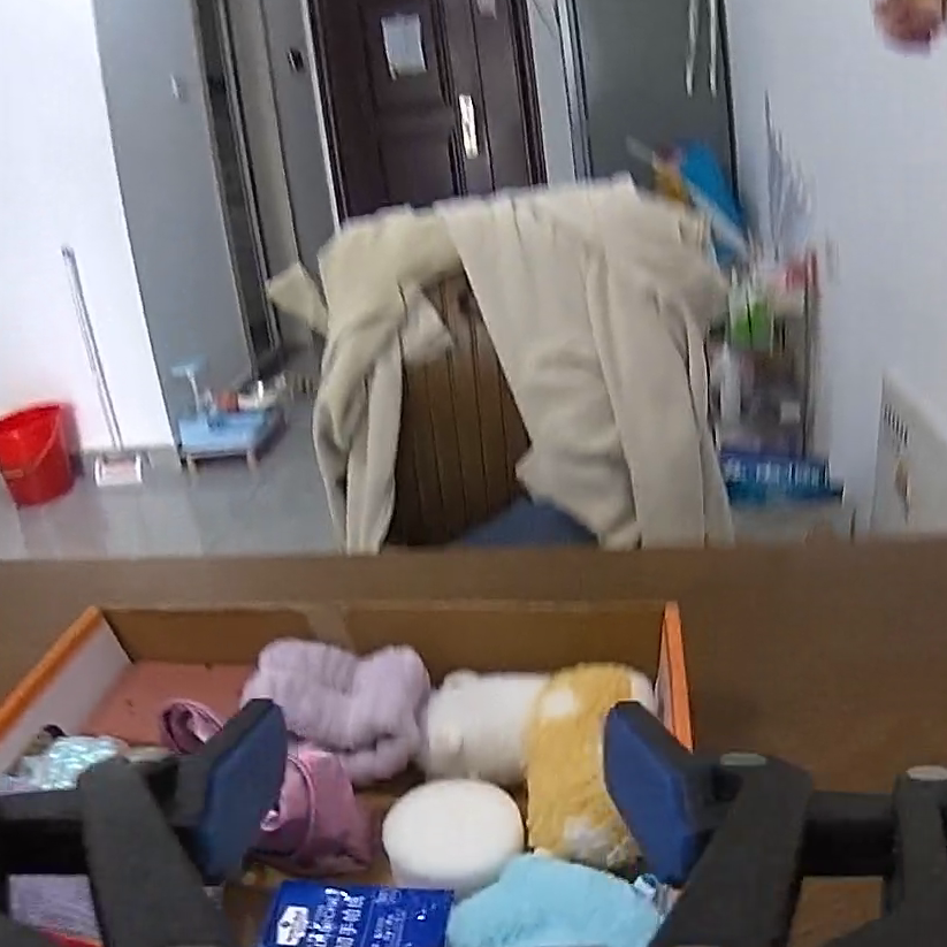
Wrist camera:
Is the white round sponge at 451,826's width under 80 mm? yes
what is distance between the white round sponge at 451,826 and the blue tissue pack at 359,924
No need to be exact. roughly 61 mm
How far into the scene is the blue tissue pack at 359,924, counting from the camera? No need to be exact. roughly 308 mm
